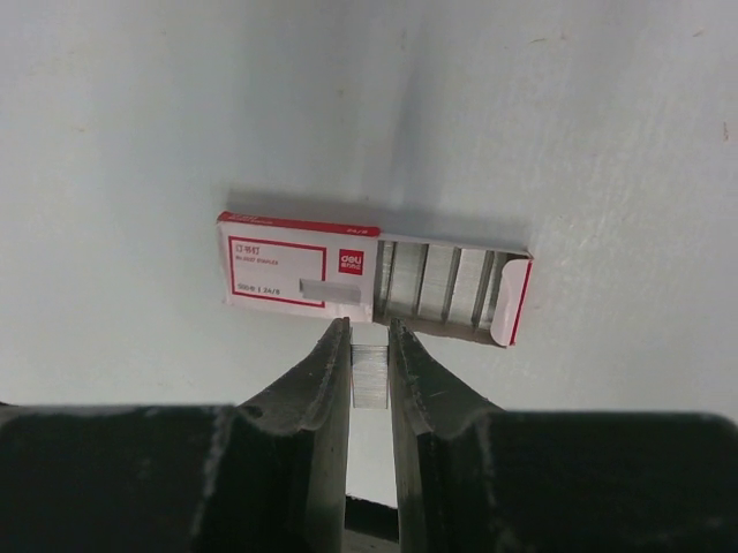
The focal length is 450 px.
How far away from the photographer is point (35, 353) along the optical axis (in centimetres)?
24.6

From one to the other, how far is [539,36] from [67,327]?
0.841 feet

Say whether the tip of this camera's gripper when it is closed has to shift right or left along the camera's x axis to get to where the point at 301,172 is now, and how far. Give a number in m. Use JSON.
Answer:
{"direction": "left", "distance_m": 0.028}

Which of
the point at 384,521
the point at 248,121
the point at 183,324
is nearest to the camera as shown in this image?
the point at 248,121

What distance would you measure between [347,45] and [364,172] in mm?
46

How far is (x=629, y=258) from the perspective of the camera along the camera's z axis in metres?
0.173

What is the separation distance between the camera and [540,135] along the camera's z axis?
6.37 inches

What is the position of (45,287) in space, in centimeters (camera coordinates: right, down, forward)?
(-16.8, 0.4, 22.8)

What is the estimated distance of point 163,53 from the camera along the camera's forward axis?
174 millimetres

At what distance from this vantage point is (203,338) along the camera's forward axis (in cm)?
22.1

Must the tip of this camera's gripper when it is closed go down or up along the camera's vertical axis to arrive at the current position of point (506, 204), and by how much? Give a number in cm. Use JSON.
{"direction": "up", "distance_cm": 4.6}

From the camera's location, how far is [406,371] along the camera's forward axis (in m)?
0.098

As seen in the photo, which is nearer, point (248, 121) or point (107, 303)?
point (248, 121)

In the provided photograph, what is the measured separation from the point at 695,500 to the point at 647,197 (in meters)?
0.161

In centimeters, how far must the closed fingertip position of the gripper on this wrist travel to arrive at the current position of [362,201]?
5.9

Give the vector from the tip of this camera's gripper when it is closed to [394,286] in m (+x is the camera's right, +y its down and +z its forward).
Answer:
(0.010, -0.014, 0.036)

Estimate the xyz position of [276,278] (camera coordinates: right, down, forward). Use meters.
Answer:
(-0.041, -0.001, 0.188)

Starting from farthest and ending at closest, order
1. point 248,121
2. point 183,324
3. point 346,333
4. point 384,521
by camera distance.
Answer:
point 384,521 → point 183,324 → point 248,121 → point 346,333

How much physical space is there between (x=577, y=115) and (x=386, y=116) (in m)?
0.068

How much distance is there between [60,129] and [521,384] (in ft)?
0.759

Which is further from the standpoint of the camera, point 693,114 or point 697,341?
point 697,341

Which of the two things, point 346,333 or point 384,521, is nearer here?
point 346,333

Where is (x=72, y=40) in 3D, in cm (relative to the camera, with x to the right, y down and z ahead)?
(-12.1, -9.6, 17.9)

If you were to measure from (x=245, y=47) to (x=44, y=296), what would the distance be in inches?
6.57

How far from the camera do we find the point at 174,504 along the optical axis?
30mm

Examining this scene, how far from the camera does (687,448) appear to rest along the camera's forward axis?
0.032 m

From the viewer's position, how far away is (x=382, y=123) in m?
0.170
